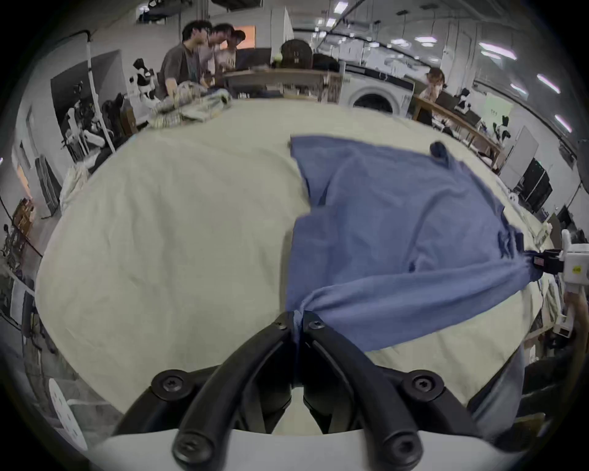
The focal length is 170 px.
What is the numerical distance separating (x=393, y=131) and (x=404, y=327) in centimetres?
63.2

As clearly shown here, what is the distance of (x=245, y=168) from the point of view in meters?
0.265

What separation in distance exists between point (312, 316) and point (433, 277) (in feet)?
0.468

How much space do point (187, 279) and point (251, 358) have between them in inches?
5.15

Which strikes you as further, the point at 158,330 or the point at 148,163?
the point at 148,163

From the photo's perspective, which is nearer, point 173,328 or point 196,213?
point 173,328

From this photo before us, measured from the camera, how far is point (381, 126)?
495mm

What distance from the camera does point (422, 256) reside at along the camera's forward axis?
0.179 m

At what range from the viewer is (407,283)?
140 millimetres

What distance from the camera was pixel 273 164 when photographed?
27.6 centimetres

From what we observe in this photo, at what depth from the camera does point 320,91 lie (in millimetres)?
1132

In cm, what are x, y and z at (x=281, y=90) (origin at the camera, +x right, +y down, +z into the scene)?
(-14.0, -157.3, 145.8)

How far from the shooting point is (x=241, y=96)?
134.8cm

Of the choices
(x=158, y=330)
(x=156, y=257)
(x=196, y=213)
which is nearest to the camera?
(x=158, y=330)

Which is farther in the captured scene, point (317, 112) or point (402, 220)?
point (317, 112)

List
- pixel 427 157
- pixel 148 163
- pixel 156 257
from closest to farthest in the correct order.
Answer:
pixel 156 257
pixel 148 163
pixel 427 157

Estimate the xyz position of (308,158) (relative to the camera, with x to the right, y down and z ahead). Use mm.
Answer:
(23, -134, 283)

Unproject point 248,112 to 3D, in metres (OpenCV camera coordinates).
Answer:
(-0.162, -0.433, 0.499)

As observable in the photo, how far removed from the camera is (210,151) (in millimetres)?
302

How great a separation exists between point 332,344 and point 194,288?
0.467 ft

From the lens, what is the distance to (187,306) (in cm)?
14.0

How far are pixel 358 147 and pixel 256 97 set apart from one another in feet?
5.407

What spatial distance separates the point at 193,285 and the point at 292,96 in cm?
187.7
